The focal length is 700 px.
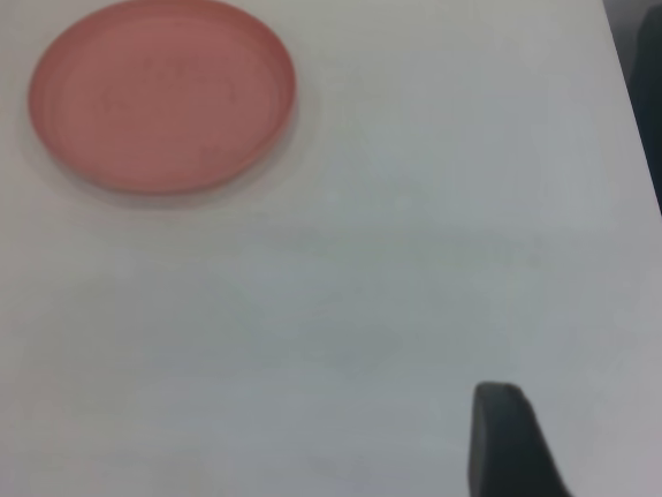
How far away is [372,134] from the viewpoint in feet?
1.807

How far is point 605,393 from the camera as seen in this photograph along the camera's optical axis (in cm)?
44.5

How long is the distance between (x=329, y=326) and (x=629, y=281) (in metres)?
0.210

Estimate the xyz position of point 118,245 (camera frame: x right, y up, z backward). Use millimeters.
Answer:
(-149, 2, -492)

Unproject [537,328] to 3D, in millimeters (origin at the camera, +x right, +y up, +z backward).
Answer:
(137, -53, -468)

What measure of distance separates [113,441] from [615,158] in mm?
414

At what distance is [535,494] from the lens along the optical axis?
0.294 ft

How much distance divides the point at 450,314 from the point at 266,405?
0.449ft

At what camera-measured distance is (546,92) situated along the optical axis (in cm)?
57.8

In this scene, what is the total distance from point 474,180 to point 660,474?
0.766 feet

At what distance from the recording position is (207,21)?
60.1 centimetres

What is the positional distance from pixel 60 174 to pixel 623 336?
0.413 metres

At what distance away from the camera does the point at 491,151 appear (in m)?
0.545

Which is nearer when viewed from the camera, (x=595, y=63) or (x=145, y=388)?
(x=145, y=388)

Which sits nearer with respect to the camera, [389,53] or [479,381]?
[479,381]

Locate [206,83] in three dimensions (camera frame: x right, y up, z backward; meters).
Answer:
(-0.100, 0.133, -0.569)

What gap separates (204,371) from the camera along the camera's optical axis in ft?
1.455

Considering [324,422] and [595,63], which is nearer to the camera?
[324,422]

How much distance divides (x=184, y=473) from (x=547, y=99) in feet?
1.307

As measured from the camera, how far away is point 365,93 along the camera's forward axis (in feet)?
1.879

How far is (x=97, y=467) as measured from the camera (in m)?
0.410
